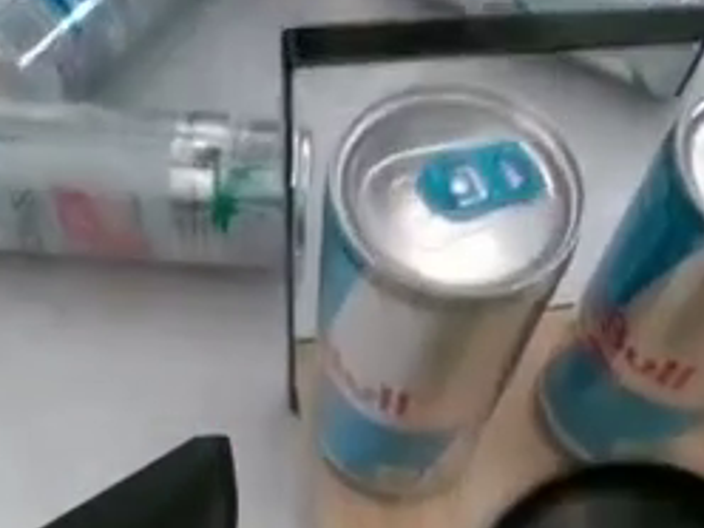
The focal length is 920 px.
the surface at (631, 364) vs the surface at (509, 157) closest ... The surface at (509, 157)
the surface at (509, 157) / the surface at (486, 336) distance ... 37 millimeters
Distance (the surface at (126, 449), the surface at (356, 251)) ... 189 millimeters
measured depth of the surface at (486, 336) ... 192 millimeters
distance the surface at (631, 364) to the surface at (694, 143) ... 62 millimeters
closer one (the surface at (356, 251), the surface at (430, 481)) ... The surface at (356, 251)
